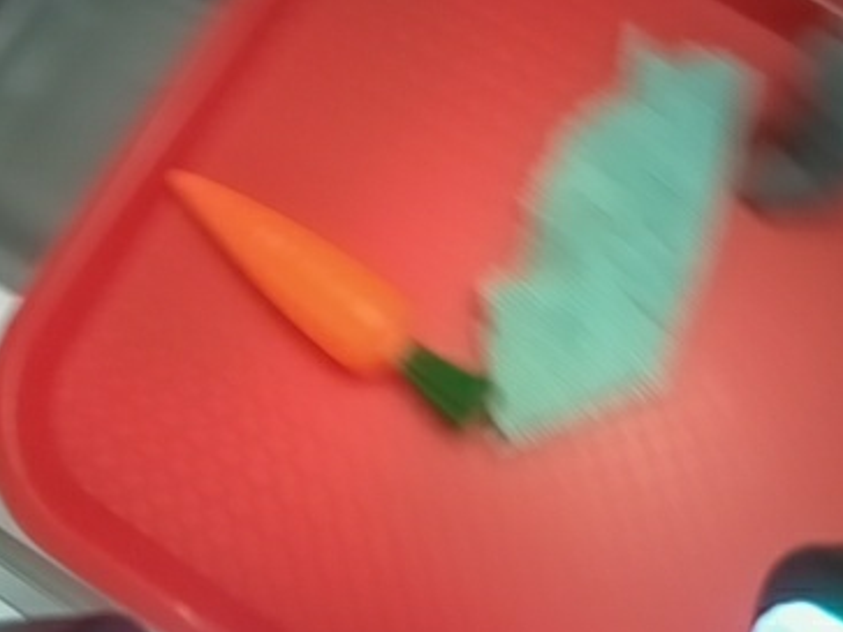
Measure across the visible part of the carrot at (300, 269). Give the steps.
Real size: about 12.3 cm
Endpoints: (185, 171), (474, 418)
Size in the image = sqrt((474 - 185)^2 + (418 - 171)^2) = 380 px
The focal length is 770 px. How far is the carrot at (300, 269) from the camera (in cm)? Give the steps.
Distance from the camera = focal length * real size / size in the image = 770 * 12.3 / 380 = 24.9 cm
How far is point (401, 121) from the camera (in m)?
0.253
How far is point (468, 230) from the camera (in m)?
0.248
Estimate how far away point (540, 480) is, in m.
0.238
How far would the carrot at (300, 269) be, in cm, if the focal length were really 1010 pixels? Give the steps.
Distance from the camera = focal length * real size / size in the image = 1010 * 12.3 / 380 = 32.7 cm
